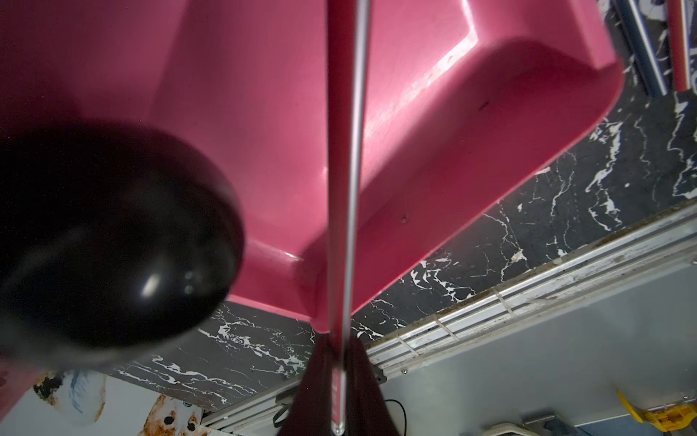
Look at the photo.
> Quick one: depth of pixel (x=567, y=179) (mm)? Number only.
204
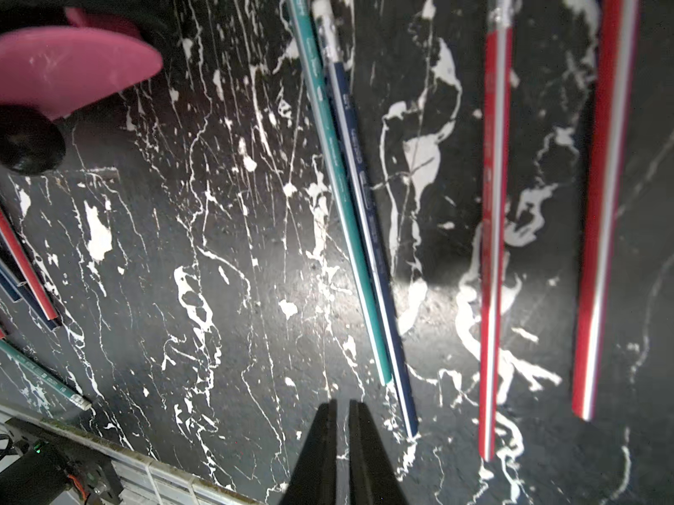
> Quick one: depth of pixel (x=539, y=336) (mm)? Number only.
116
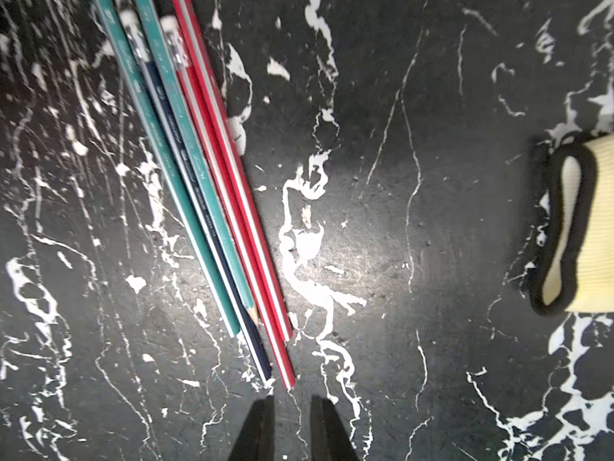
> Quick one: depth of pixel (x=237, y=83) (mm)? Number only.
150
